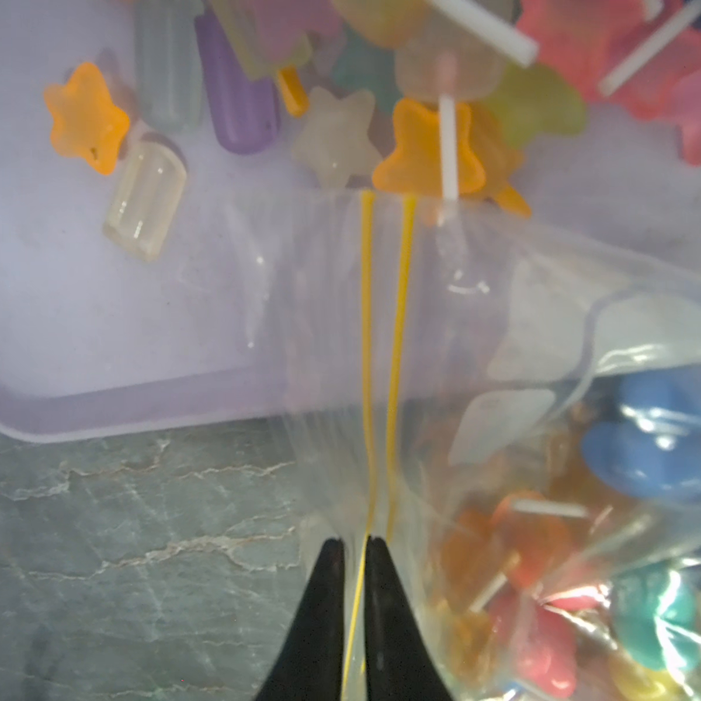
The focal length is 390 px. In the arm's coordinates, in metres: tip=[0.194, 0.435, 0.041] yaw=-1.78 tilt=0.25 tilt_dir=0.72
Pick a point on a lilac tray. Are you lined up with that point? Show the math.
Lilac tray: at (76, 342)
Going straight down, the gripper lands at: (369, 493)
Gap right in the image ≈ -0.095 m
Gap up in the image ≈ 0.038 m
Image right, in the arm's axes = (cos(yaw), sin(yaw)) = (cos(-1.78), sin(-1.78)) = (-0.208, -0.978)
Image up, in the arm's axes = (-sin(yaw), cos(yaw)) = (0.978, -0.208)
Move = gap right · image right + gap up · image up = -0.095 · (-0.208, -0.978) + 0.038 · (0.978, -0.208) = (0.057, 0.085) m
Target = tip + move = (0.194, 0.435) + (0.057, 0.085) = (0.251, 0.520) m
Length of the move = √(0.057² + 0.085²) = 0.102 m
Lined up (within 0.02 m)? 0.102 ≥ 0.02, so no
